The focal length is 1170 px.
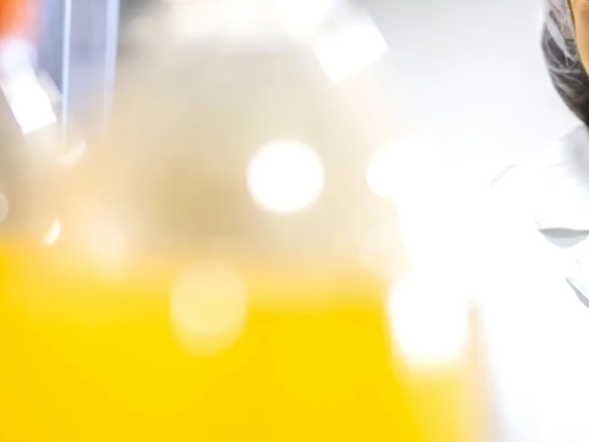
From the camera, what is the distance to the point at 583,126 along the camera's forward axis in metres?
1.41

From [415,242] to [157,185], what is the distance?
7 cm

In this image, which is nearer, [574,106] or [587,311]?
[587,311]

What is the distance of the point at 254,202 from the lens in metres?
0.30

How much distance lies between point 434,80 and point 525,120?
0.59 metres

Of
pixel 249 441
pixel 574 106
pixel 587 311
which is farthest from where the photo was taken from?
pixel 574 106

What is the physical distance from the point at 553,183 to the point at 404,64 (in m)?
4.24

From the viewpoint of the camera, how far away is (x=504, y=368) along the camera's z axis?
3.86 feet

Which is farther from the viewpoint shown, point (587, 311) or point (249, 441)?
point (587, 311)

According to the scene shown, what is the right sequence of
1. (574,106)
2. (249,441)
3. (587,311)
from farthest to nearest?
(574,106) → (587,311) → (249,441)

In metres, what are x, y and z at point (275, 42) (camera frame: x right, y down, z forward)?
(-0.01, -0.05, 0.32)

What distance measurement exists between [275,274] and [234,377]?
29 millimetres

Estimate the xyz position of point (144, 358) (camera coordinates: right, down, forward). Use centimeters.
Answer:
(-4, 4, 30)

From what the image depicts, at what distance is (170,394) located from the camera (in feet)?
0.98

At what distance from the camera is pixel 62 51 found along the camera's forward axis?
0.79m

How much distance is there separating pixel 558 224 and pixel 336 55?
101 centimetres

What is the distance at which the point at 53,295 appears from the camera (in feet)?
1.01

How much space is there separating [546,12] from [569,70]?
0.28ft

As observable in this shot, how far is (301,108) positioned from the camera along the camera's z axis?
12.2 inches

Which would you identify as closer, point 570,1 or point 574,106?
point 570,1

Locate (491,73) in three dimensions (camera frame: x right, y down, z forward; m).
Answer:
(0.85, -0.64, 5.07)

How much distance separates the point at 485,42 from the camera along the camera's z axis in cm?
510

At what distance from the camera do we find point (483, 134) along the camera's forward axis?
5.13 meters
